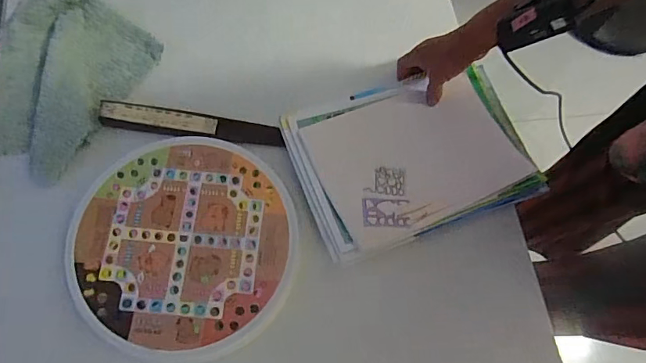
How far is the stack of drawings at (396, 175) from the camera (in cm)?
58.9
